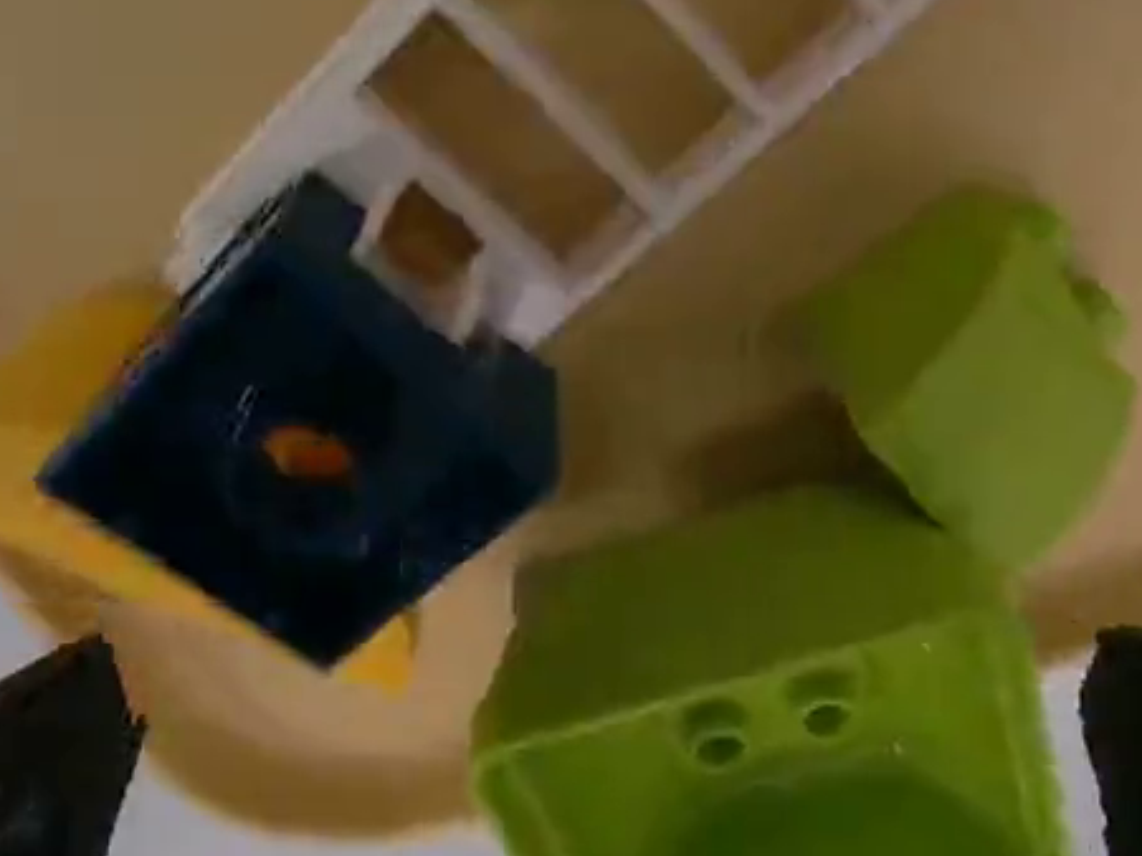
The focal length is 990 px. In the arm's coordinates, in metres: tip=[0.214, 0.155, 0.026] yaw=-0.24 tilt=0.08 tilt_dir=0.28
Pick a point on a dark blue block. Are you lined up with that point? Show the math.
Dark blue block: at (312, 424)
Going straight down, the gripper lands at: (585, 410)
Offset right in the picture ≈ -0.027 m
Offset up in the picture ≈ 0.025 m
Picture right, in the arm's axes = (cos(yaw), sin(yaw)) = (cos(-0.24), sin(-0.24)) = (0.971, -0.238)
Picture up, in the arm's axes = (-sin(yaw), cos(yaw)) = (0.238, 0.971)
Move = offset right × picture right + offset up × picture up = -0.027 × (0.971, -0.238) + 0.025 × (0.238, 0.971) = (-0.020, 0.031) m
New position = tip + move = (0.214, 0.155) + (-0.020, 0.031) = (0.194, 0.186) m
Distance to move = √((-0.020)² + 0.031²) = 0.037 m
Lined up (within 0.02 m)? 0.037 ≥ 0.02, so no
